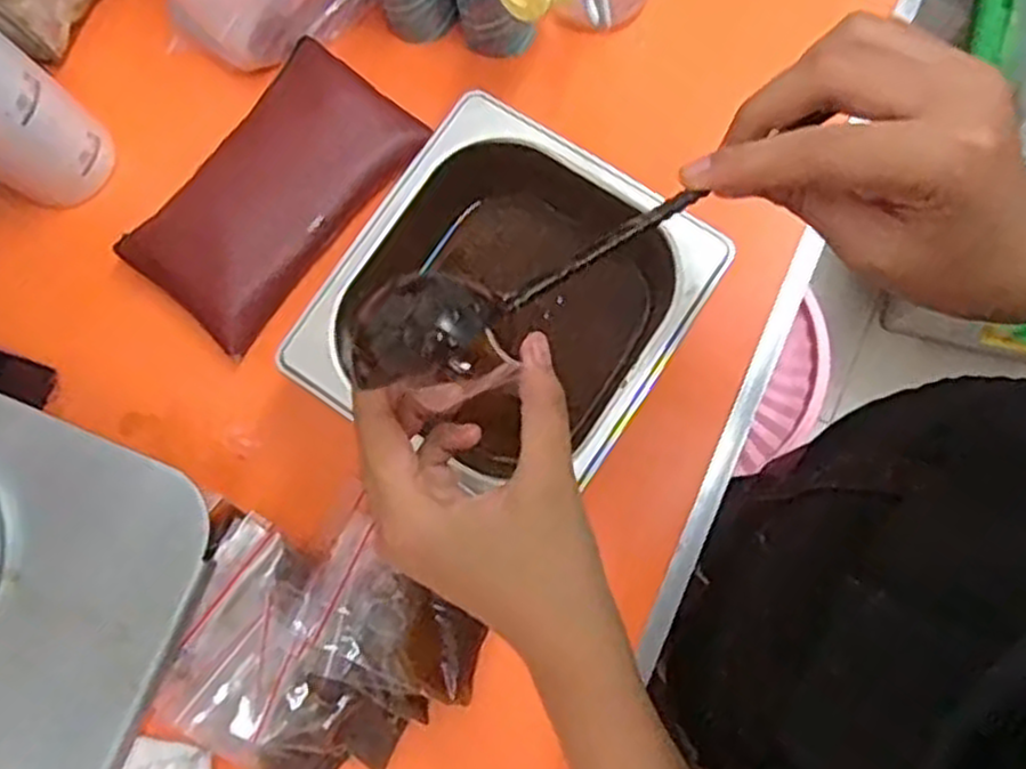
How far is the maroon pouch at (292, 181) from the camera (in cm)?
53.1
